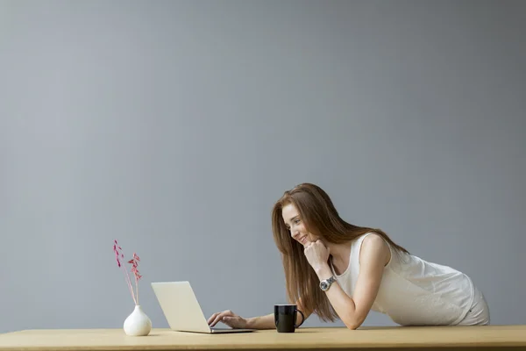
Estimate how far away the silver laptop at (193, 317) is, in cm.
406.0
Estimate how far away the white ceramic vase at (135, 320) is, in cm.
394.7
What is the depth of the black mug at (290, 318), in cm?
402.9
